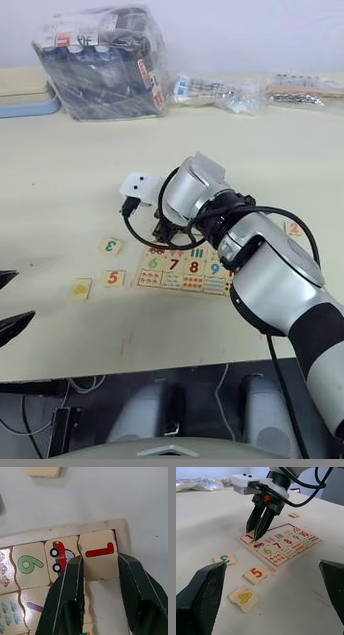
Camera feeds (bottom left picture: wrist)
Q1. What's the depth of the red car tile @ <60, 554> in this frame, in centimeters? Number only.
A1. 10.5

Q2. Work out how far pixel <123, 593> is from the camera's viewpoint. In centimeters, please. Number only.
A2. 9.0

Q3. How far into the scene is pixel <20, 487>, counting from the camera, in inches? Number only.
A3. 4.2

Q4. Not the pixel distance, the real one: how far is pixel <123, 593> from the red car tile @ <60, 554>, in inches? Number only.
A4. 2.1

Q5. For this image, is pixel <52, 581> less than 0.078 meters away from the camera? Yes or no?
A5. No.

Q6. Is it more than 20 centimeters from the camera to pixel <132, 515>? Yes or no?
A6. No.

